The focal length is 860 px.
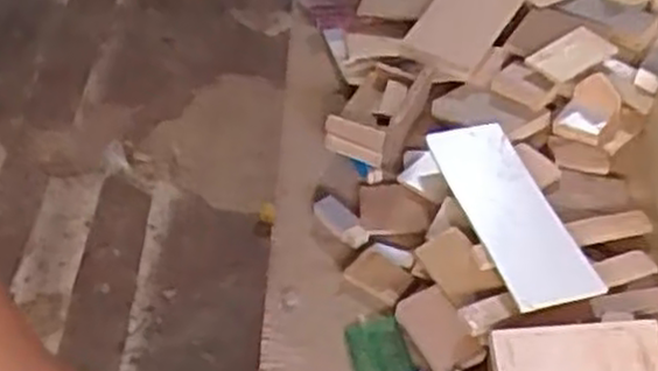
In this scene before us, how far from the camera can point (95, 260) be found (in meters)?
1.697

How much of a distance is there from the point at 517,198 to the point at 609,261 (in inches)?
3.81

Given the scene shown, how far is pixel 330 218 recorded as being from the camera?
2.534ft

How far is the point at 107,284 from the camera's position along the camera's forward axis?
1.644m

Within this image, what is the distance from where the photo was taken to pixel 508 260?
692mm

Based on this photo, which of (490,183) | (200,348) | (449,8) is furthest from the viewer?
(200,348)

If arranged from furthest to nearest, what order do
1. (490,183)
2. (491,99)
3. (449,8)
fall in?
(449,8) > (491,99) > (490,183)

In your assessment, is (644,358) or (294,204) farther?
(294,204)

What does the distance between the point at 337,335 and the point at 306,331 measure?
0.026 metres

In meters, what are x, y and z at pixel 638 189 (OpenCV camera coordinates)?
(0.291, 0.004, 0.790)

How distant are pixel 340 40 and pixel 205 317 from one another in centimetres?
81.8

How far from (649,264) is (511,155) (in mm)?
160

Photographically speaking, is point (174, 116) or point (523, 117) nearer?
point (523, 117)

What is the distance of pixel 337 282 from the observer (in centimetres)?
72.8

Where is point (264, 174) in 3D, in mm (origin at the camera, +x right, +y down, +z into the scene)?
(-140, -23, 1874)

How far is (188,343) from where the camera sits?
1.580 metres

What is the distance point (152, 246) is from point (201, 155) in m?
0.302

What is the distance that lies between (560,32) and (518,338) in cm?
38.0

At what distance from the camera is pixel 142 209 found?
1776 mm

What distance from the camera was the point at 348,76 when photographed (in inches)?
35.69

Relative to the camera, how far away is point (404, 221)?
0.767m

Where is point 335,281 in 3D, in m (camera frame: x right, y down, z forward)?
(0.006, 0.082, 0.728)

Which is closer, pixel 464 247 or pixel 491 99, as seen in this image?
pixel 464 247
